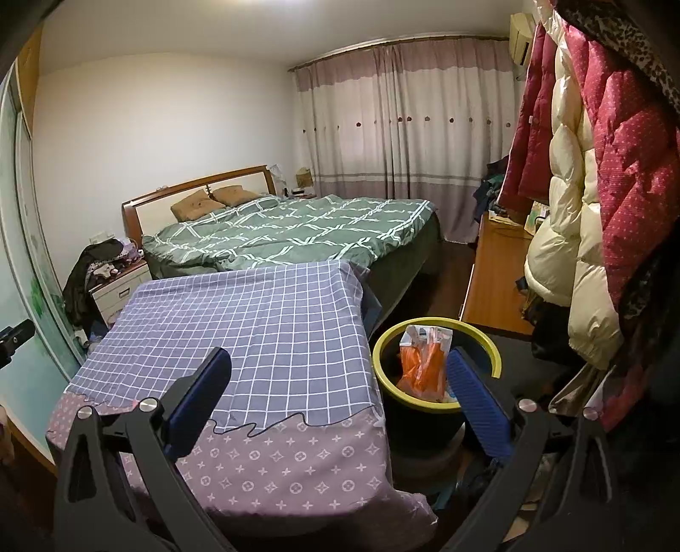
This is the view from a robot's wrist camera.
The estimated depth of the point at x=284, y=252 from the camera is 130.1cm.
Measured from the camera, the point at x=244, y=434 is 26.1cm away.
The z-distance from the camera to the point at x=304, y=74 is 292.1cm.
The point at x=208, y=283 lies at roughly 63.2cm from the camera.
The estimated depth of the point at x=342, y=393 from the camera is 31.5cm.
